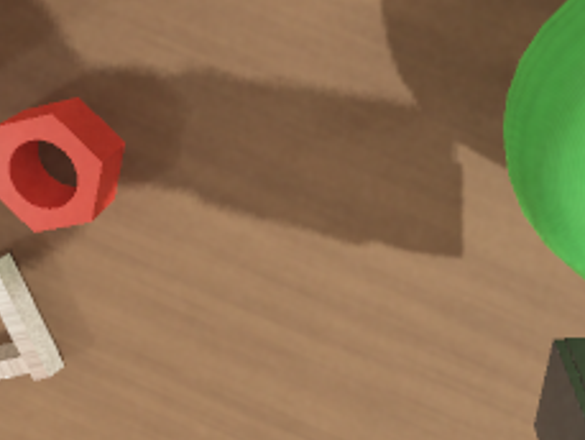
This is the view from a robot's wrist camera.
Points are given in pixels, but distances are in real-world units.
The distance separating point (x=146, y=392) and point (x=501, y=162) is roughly 4 inches.
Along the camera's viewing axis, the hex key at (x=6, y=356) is 8 inches out.
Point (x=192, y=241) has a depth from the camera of 8 inches.
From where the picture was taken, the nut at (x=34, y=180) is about 7 inches away.
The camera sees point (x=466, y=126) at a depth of 7 inches.
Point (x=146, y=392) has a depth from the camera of 8 inches.
